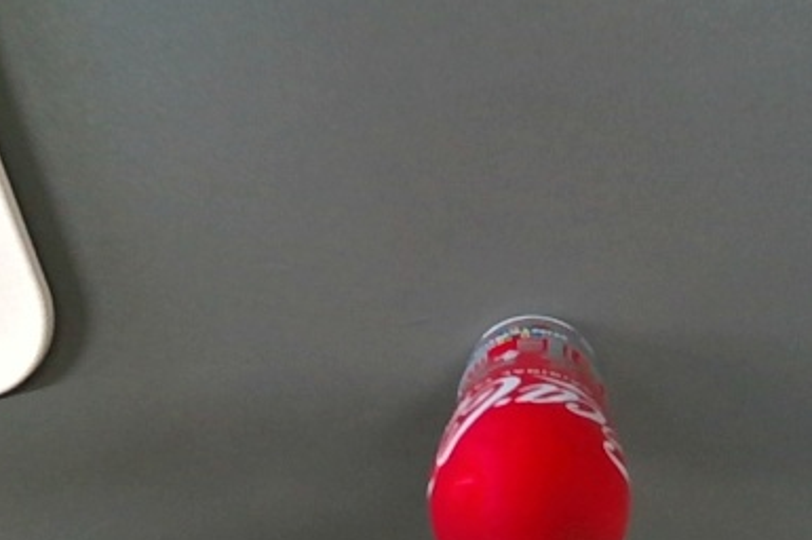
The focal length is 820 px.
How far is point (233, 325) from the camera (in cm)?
30.2
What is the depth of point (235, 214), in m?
0.292
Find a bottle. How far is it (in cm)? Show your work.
Position in the image: (528, 494)
Endpoints: (435, 537), (623, 537)
Size in the image = 623 - 435 = 188 px
Actual size ≈ 4.4 cm
Depth = focal length * actual size / size in the image = 820 * 4.4 / 188 = 19.2 cm
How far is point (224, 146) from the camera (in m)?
0.287
